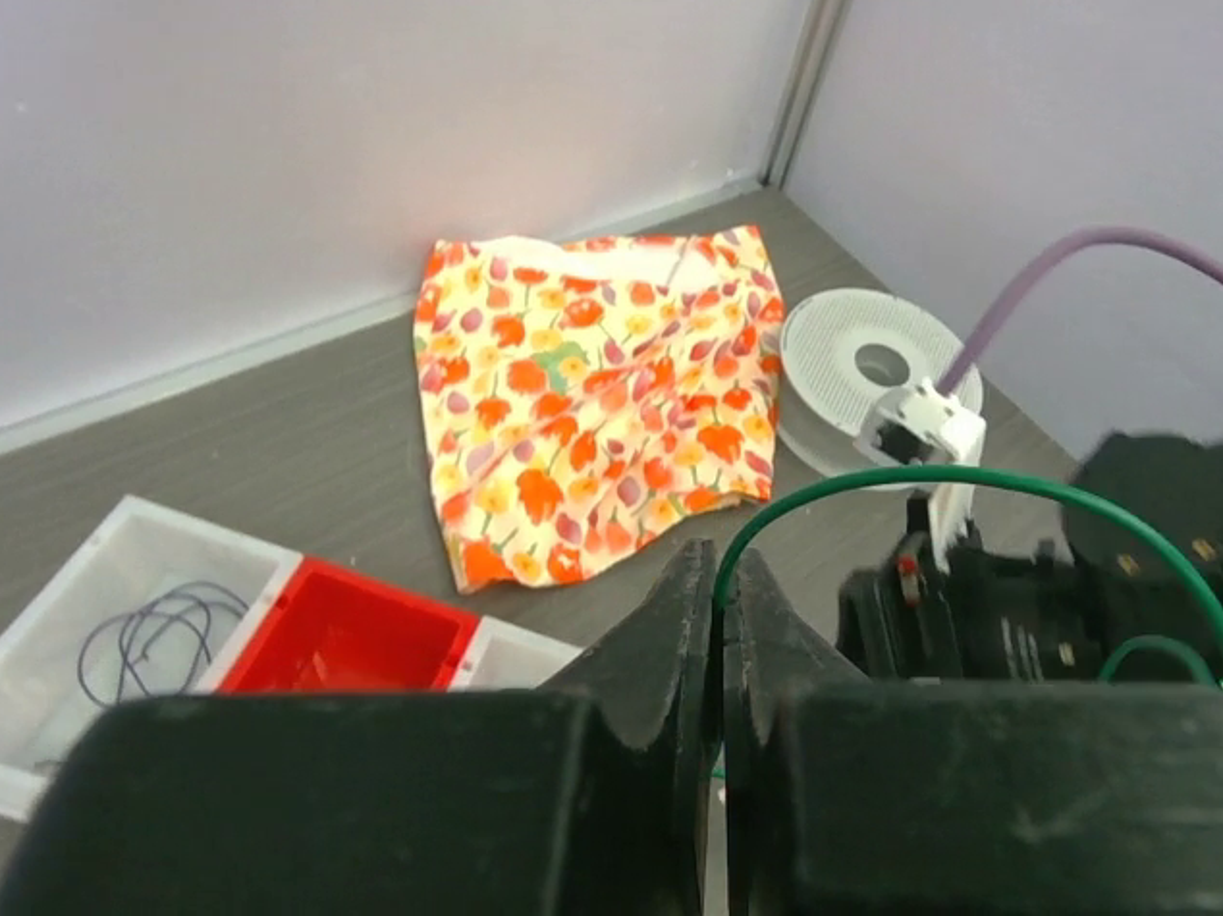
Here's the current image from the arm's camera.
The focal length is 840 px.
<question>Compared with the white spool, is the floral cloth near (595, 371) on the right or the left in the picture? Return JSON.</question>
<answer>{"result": "left"}</answer>
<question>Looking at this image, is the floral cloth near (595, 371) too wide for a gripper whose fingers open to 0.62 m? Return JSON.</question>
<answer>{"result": false}</answer>
